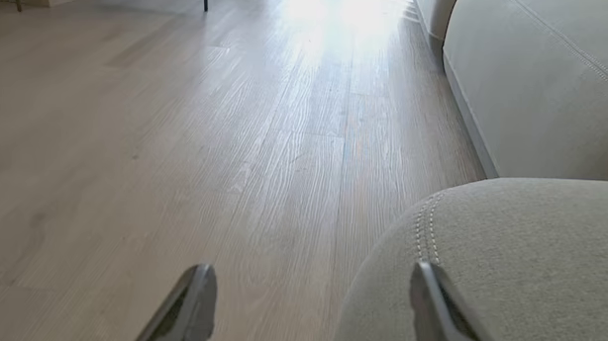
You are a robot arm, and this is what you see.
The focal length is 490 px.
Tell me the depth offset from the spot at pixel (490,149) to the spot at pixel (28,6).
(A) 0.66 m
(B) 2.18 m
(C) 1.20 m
(C)
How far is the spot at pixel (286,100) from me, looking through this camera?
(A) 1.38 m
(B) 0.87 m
(A)
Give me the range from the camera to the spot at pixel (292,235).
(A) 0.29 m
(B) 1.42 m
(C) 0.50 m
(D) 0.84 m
(D)
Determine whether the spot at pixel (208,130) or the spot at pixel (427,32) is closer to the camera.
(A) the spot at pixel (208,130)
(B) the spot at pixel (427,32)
(A)
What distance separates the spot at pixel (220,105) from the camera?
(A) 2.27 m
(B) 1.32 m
(B)
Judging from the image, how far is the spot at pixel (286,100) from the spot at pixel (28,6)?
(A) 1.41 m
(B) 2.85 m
(A)
